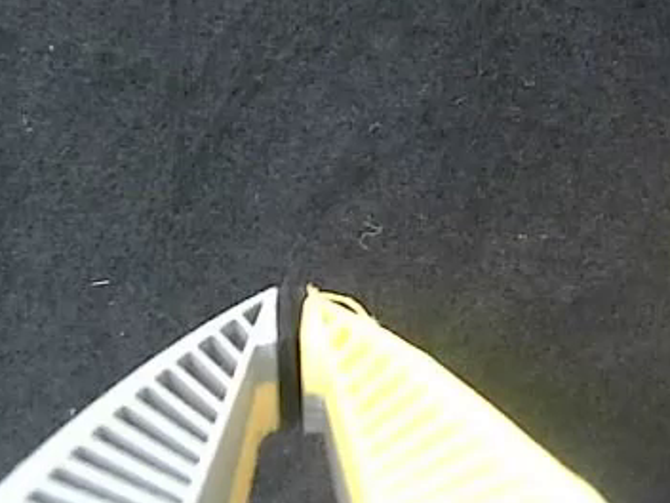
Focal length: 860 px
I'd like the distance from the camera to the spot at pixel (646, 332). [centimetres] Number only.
15.6
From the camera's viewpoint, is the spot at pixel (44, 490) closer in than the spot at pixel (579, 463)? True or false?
true
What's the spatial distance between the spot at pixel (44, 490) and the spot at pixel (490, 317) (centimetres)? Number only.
8.8
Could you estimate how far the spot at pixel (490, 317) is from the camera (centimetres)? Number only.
15.7
